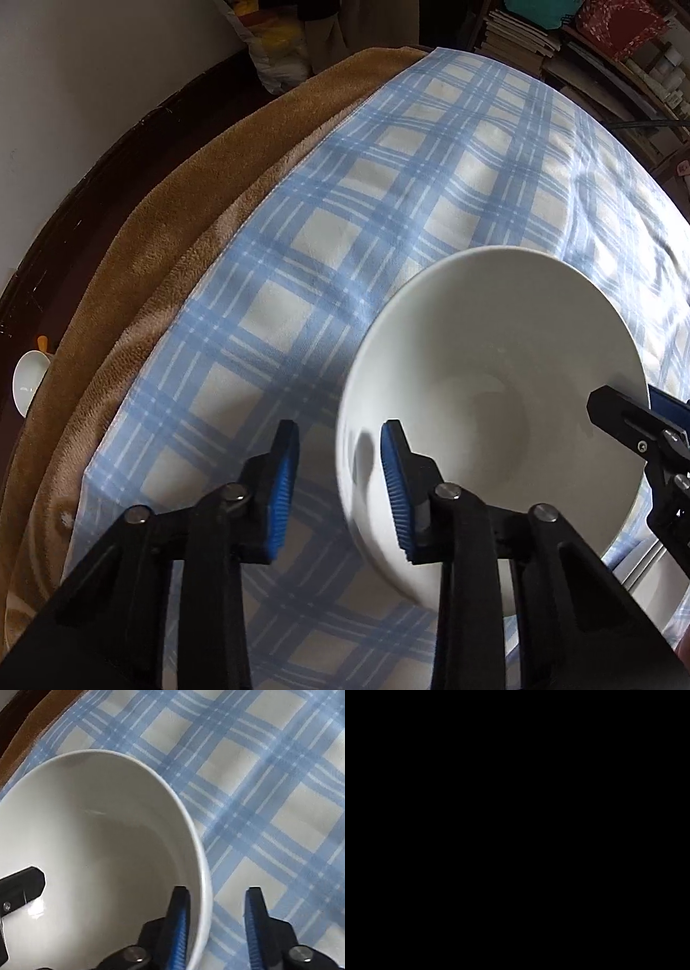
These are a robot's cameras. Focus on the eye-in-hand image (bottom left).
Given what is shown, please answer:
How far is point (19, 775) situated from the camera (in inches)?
9.56

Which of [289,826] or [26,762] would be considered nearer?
[289,826]

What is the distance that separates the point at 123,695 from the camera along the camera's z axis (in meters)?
0.23

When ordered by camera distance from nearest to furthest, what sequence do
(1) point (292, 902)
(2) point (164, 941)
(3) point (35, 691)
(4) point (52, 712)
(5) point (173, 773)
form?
(2) point (164, 941)
(1) point (292, 902)
(5) point (173, 773)
(4) point (52, 712)
(3) point (35, 691)

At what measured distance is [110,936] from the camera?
0.17 meters

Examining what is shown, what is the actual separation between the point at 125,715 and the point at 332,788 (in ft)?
0.51

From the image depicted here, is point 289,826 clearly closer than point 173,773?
Yes

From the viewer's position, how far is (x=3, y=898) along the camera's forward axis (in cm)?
13.5

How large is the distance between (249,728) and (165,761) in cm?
5.8

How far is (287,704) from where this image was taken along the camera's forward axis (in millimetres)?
170

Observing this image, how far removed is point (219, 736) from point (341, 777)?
7.9cm

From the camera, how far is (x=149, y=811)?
0.14 metres

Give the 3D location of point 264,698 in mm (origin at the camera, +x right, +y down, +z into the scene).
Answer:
(58, -86, 177)

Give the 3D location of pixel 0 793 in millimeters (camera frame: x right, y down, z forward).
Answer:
(-157, -31, 244)

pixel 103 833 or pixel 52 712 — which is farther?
pixel 52 712

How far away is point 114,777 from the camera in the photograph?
0.463ft

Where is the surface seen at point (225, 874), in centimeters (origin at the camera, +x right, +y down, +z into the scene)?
(2.7, 2.3, 15.7)

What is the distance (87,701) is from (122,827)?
147 mm

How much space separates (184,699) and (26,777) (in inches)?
4.79

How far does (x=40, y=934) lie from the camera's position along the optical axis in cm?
16.1

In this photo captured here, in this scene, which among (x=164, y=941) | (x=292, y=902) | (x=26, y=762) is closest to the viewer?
(x=164, y=941)

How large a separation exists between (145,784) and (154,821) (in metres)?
0.02

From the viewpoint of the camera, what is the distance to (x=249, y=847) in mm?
155
